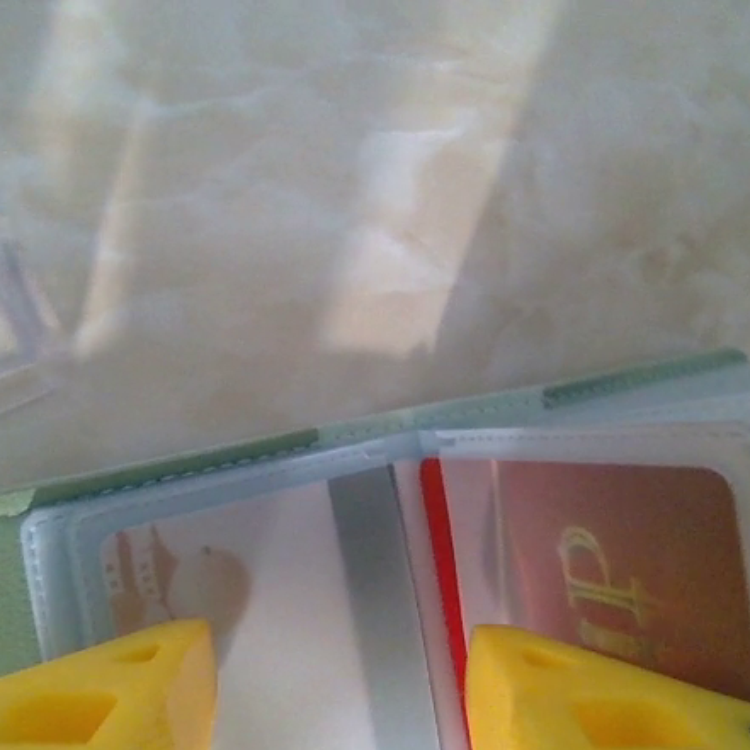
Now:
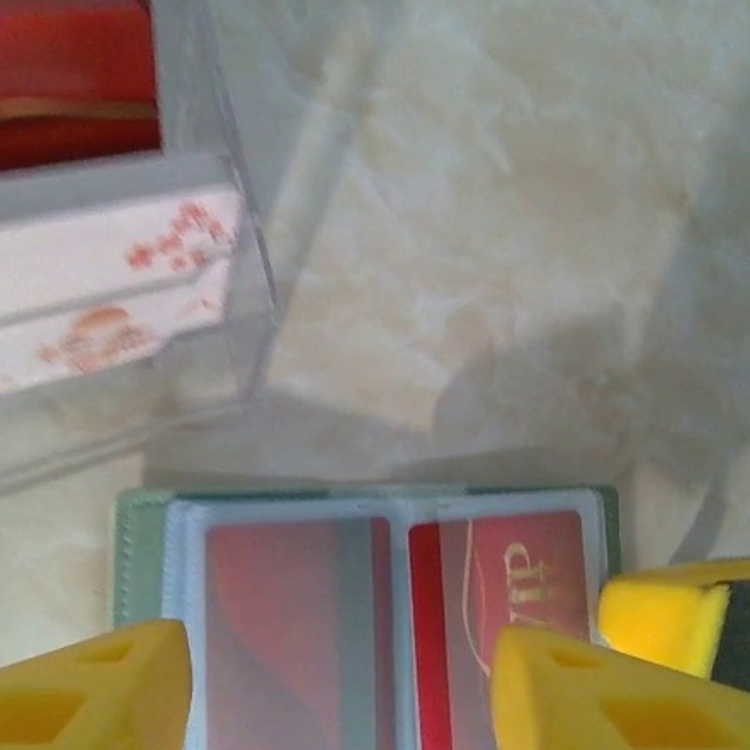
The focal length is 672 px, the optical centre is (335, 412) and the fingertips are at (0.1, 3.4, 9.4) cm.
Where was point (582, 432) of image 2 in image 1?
[651, 339]
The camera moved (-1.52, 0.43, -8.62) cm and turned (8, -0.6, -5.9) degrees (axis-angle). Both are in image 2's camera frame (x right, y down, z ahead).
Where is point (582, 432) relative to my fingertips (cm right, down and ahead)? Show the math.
Same point in image 1: (651, 339)
Lens distortion: small
With the camera's turn undone = (651, 339) rotated by (-8, 0.6, 5.9) degrees = (660, 466)
Disparity in x = 660 - 582 = 78 px
Pixels from centre = 660 - 335 = 325 px
Depth = (focal length * move right - pixels from centre * move ahead) / disparity = (672 * (-1.52) - 325 * (-8.62)) / 78 = (-1021.44 - (-2801.5)) / 78 = 1780.06 / 78 = 22.8 cm
Right of the camera = (x - centre x) * depth / focal length = (582 - 335) * 22.8 / 672 = 8.4 cm
Down from the camera = (y - centre y) * depth / focal length = (432 - 412) * 22.8 / 672 = 0.7 cm
Offset = (right, down, depth) - fingertips = (8.4, 0.7, 22.8) - (0.1, 3.4, 9.4) = (8.3, -2.7, 13.4) cm
Between the fingers? no
